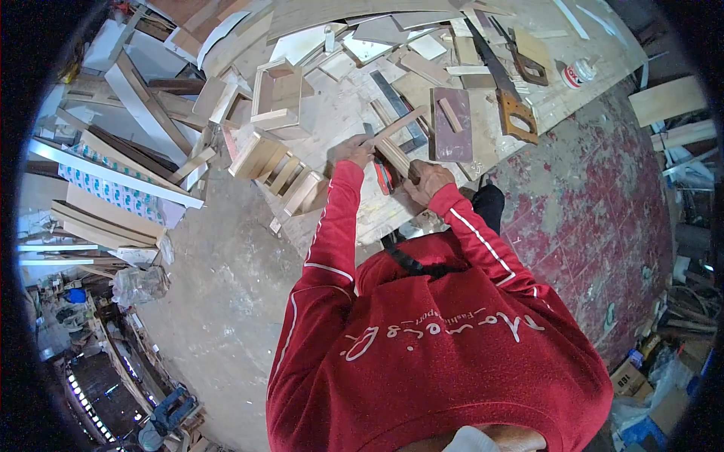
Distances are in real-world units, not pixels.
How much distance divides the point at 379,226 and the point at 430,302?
329 millimetres

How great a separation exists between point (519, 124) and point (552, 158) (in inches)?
34.50

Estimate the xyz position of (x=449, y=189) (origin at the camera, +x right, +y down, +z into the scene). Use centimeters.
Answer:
(13.9, -8.3, 41.3)

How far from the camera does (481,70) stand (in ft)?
1.541

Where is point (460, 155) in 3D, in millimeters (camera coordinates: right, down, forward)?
(205, -187, 506)

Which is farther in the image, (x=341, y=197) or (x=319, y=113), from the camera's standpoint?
(x=319, y=113)

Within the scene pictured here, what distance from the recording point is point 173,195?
1.377 metres

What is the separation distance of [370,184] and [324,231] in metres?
0.225

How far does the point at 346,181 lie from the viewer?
423mm

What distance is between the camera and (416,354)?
0.196 m

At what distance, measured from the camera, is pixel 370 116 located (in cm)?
53.9

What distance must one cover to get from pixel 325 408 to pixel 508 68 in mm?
831

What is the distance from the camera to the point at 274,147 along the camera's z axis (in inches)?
20.81

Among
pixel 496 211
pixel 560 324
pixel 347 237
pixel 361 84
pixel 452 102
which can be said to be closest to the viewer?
pixel 560 324

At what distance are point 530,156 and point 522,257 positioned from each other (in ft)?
1.914

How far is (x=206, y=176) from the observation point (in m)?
1.418

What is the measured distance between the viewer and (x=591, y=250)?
1.083 m

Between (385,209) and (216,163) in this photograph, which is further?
(216,163)

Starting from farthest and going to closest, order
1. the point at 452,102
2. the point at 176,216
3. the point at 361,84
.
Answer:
the point at 176,216 → the point at 361,84 → the point at 452,102

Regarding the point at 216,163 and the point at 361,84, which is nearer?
the point at 361,84

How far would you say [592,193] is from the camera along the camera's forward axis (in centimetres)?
102.7

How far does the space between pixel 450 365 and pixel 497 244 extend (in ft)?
0.862

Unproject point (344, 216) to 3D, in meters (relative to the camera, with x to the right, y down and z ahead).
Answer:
(-0.054, -0.030, 0.414)
